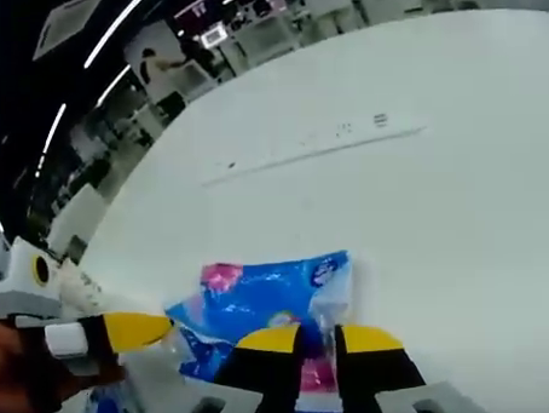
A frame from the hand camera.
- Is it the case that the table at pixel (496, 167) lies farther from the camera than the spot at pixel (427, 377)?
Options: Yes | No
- Yes
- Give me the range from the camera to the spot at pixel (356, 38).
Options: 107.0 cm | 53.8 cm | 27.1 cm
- 53.8 cm
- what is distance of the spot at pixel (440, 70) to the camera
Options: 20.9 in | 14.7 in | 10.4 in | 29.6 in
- 10.4 in
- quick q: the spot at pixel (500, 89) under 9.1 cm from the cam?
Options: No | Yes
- No
